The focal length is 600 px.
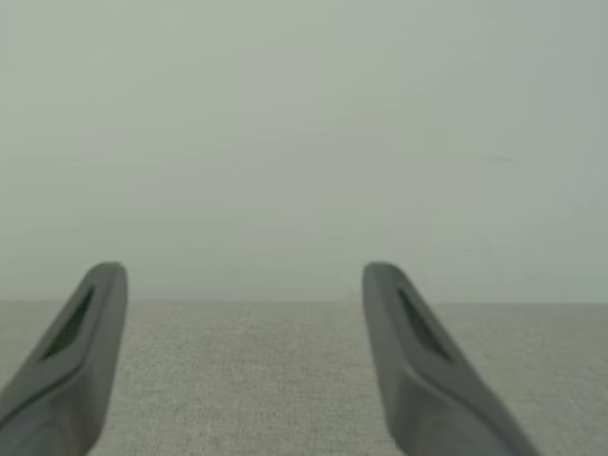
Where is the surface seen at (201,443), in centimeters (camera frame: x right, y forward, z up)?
(-5.6, 31.7, -11.7)

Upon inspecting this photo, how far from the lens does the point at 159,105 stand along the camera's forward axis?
2.040ft

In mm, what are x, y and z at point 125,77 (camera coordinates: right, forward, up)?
(-186, 612, 158)

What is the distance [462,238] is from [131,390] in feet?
1.385

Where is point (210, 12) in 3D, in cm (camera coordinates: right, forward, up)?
(-9.2, 58.9, 21.2)

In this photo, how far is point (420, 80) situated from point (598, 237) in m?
0.254

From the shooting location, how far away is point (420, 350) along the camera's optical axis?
0.288 ft

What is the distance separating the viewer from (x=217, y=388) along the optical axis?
366mm

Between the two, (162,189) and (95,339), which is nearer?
(95,339)

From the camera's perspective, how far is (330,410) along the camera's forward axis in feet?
1.141

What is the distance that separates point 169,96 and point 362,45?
0.663 feet

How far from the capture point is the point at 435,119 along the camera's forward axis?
622 mm

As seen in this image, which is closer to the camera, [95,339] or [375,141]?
[95,339]

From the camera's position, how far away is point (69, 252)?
2.250 ft

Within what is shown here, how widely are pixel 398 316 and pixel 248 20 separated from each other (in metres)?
0.546

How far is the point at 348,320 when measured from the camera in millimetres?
463

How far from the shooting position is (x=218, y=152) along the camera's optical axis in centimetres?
63.9

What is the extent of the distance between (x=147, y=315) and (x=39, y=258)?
11.69 inches

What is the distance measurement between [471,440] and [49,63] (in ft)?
2.100

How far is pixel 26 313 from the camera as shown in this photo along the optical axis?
47.6 cm
